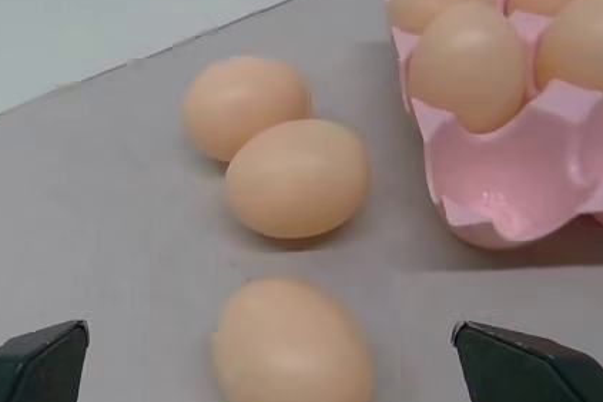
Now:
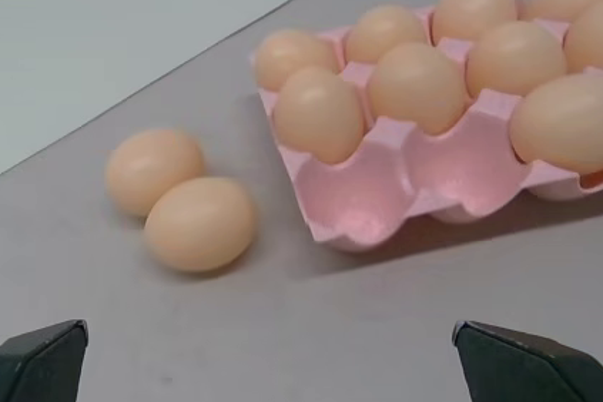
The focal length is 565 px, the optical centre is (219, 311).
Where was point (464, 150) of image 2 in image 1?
out of view
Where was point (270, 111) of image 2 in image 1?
[404, 57]
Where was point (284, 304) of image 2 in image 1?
[387, 299]
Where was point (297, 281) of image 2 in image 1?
[407, 273]
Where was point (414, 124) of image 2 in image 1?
[601, 96]
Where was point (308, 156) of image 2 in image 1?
[449, 116]
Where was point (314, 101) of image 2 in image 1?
[470, 47]
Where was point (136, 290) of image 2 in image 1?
[201, 250]
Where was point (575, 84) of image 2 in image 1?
out of view
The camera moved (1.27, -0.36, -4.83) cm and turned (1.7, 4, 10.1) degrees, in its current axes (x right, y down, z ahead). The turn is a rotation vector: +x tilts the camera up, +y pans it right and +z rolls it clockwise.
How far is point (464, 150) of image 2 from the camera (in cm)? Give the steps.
Match in image 1: out of view, so can't triangulate
Depth ≈ 23.1 cm
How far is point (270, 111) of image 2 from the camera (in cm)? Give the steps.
Match in image 1: (404, 57)
Lens distortion: small
With the camera's turn undone = (404, 57) rotated by (-1.7, -4, -10.1) degrees = (315, 57)
Shift in y = 57 - 111 = -54 px
Pixels from centre = 57 - 311 = -254 px
Depth = (focal length · move down - pixels from centre · move ahead) / shift = (565 · (-0.36) - (-254) · (-4.83)) / (-54) = (-203.4 - 1226.82) / (-54) = -1430.22 / (-54) = 26.5 cm
